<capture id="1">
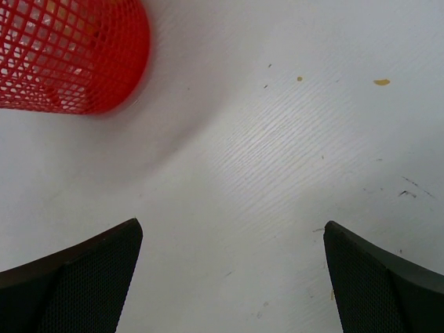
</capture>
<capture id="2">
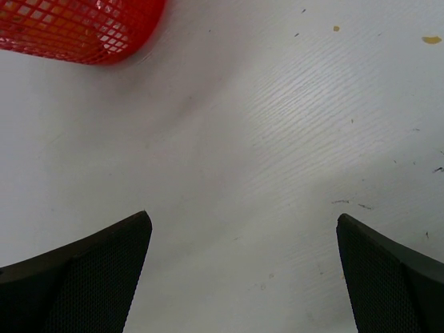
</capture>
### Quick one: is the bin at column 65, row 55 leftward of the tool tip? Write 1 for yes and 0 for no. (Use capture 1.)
1

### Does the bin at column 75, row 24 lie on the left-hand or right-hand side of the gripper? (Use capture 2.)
left

